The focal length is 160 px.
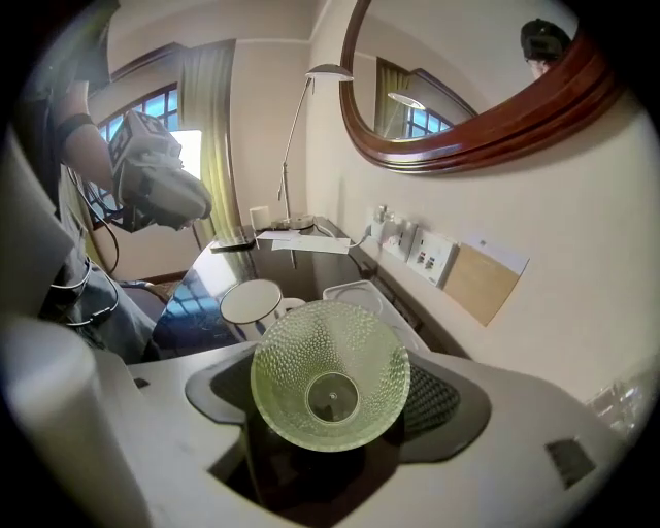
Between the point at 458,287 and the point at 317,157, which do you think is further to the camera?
the point at 317,157

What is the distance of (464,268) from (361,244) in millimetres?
341

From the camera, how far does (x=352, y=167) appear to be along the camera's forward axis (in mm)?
499

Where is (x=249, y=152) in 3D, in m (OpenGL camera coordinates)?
(-0.653, 0.900, -0.964)

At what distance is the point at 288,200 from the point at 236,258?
1.312ft

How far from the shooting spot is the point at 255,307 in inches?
6.45

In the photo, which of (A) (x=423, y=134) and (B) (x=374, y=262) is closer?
(A) (x=423, y=134)

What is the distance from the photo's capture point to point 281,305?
0.176 metres

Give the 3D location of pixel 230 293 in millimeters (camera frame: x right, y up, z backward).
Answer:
(-134, -34, -181)

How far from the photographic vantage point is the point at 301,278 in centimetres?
36.2

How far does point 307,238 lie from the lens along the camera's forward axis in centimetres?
56.4

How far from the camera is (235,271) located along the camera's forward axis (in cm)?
38.2

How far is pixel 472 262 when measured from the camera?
0.190 m

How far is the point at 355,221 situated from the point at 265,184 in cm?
101.4

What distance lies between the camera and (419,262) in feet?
0.958

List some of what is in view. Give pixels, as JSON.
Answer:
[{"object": "cup", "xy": [330, 388]}]

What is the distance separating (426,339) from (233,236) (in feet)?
2.365

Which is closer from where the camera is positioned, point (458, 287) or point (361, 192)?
point (458, 287)
